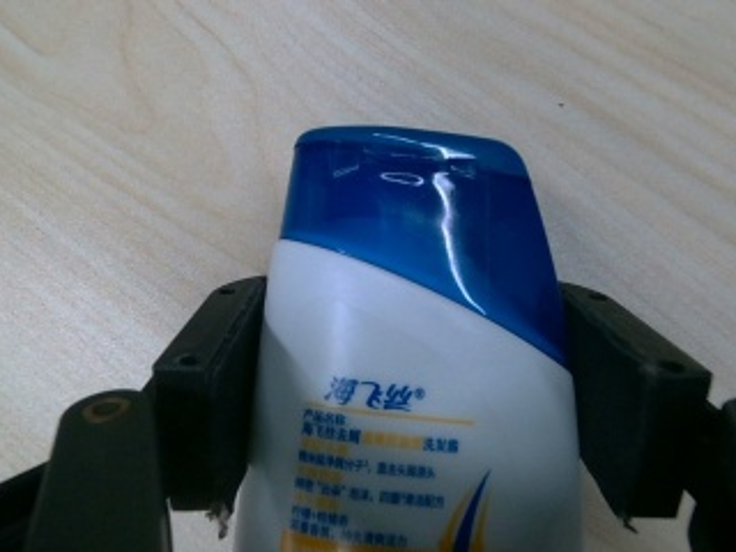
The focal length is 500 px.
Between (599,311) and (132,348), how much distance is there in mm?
95

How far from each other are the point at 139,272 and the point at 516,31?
0.104 metres

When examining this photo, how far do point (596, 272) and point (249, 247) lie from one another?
78mm

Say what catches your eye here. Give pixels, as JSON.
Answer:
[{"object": "blue cap", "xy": [410, 217]}]

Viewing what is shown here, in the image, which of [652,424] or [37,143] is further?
[37,143]

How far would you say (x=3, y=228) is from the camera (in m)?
0.113

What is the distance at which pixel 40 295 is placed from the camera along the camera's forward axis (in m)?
0.111

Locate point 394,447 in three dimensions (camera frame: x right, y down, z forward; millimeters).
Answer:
(4, 23, 68)

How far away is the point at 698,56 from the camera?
11.7cm

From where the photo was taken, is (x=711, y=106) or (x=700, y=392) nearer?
(x=700, y=392)

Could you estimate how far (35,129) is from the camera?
11.6 cm

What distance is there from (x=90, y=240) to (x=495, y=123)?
0.097m

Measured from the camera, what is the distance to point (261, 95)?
0.117m

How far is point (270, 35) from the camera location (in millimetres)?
118

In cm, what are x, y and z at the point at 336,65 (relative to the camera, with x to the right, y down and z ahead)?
(-0.7, -5.0, 11.7)

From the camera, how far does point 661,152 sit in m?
0.115

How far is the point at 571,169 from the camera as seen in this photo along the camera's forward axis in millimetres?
114

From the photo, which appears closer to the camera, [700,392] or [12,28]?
[700,392]
